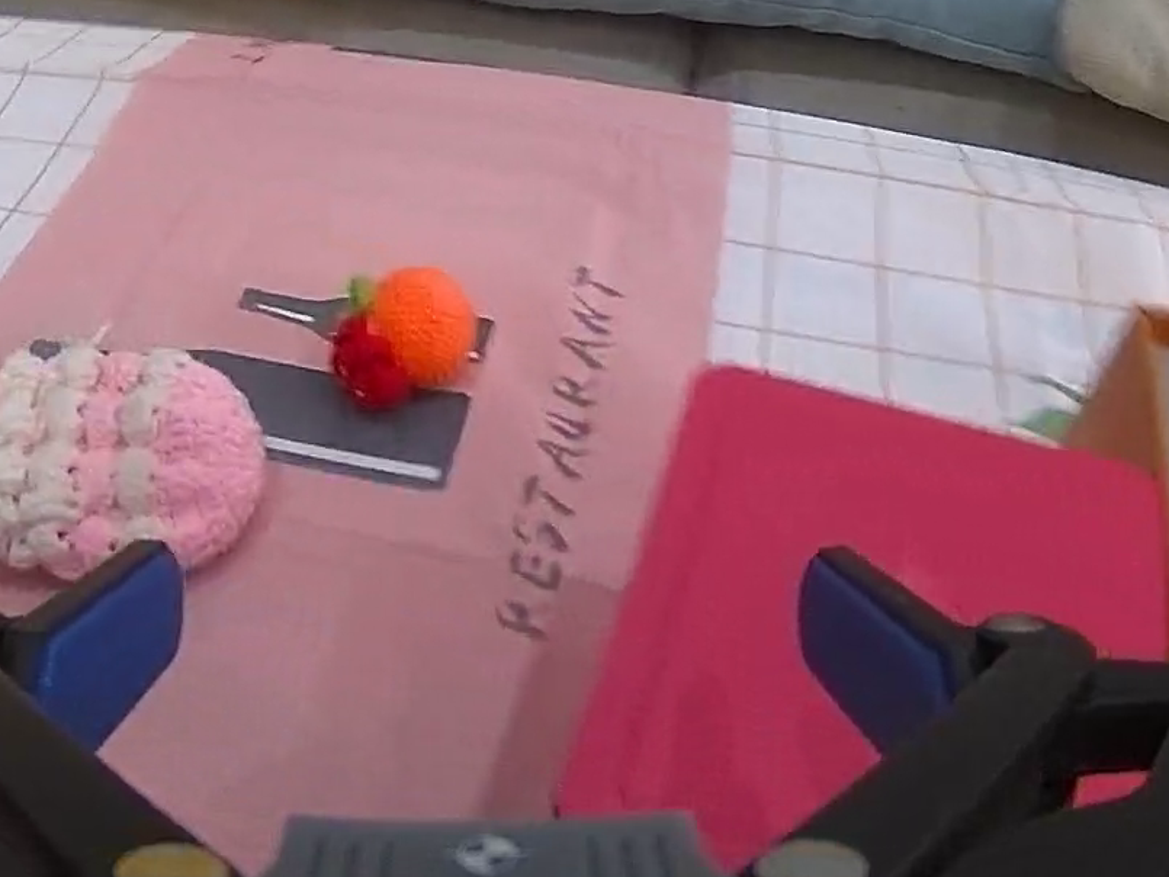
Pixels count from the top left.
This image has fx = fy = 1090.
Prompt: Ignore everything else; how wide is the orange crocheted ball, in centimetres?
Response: 3.1 cm

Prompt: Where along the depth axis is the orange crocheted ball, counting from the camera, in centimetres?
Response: 37.0 cm

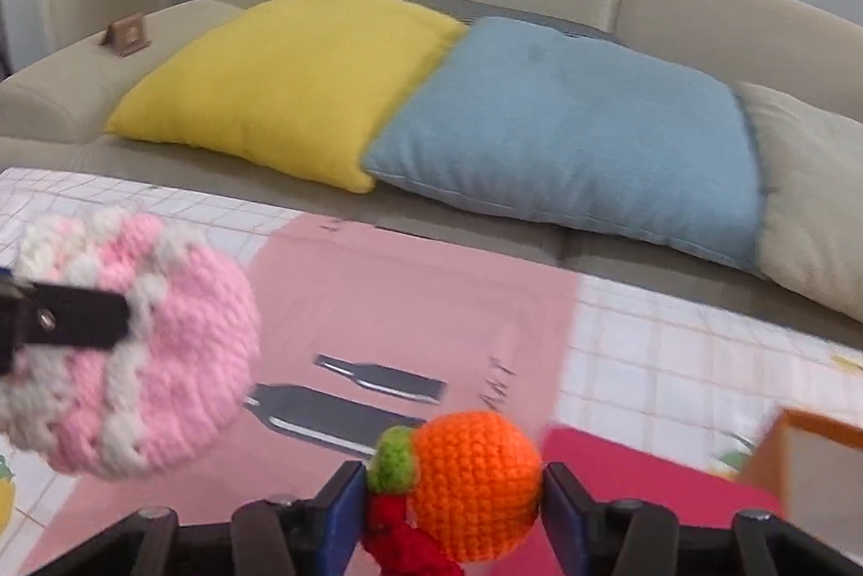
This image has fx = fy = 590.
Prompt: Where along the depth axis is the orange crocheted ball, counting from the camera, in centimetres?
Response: 12.6 cm

